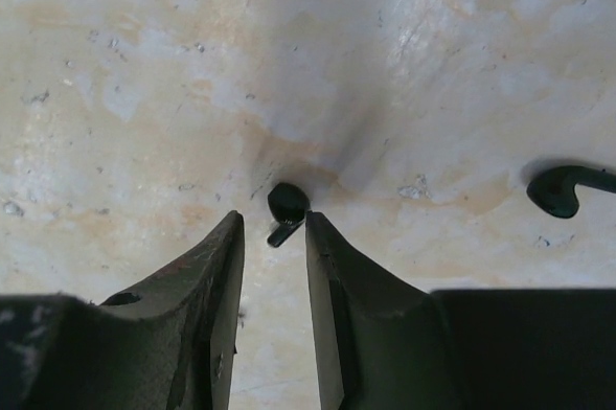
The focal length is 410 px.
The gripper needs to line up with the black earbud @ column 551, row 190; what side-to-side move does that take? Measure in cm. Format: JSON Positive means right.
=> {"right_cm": 9}
